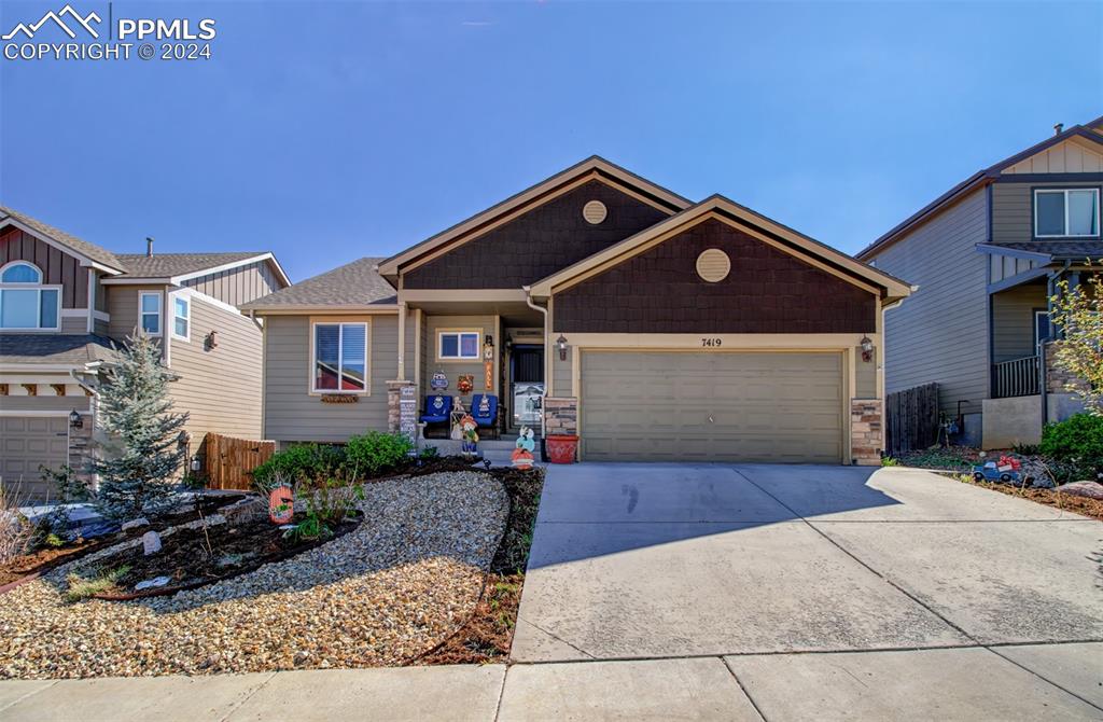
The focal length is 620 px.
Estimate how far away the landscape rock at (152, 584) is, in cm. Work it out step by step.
Endpoints: (134, 587), (170, 580)
Real size ≈ 35.4 cm
Size in the image = sqrt((170 - 134)^2 + (587 - 580)^2) = 37 px
Distance from the camera = focal length * real size / size in the image = 620 * 35.4 / 37 = 593.2 cm
